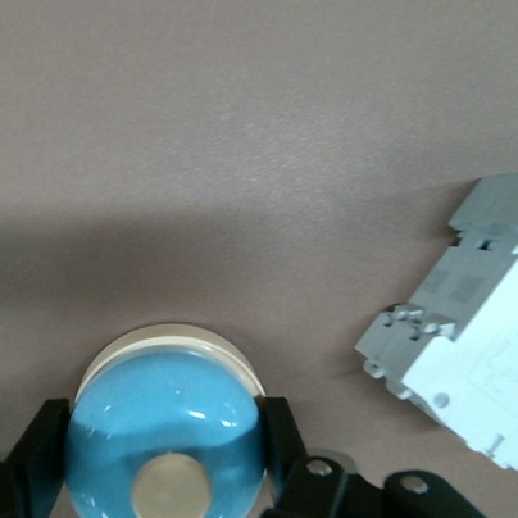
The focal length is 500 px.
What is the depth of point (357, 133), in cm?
16.0
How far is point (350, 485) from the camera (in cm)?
11.2
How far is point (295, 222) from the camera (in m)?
0.161
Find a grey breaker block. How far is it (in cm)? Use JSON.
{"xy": [498, 341], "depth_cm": 13.1}
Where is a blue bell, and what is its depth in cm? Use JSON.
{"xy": [167, 448], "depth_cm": 12.8}
